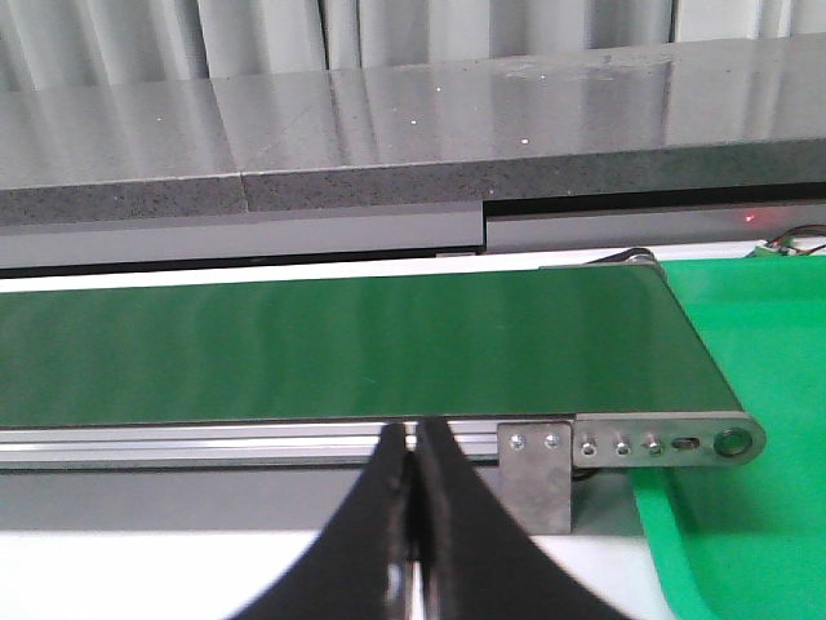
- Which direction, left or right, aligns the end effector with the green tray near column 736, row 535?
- Right.
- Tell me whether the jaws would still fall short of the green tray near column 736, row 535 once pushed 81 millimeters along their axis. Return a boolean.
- True
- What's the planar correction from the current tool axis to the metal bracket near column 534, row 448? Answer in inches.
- 2 inches to the right and 4 inches down.
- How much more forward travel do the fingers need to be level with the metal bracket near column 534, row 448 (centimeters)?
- Approx. 15 centimeters.
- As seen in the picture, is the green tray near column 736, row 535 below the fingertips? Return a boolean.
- True.
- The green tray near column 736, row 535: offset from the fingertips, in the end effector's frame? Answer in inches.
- 6 inches to the right, 6 inches down and 6 inches forward.
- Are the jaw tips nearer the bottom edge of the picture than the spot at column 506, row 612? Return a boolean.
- False.
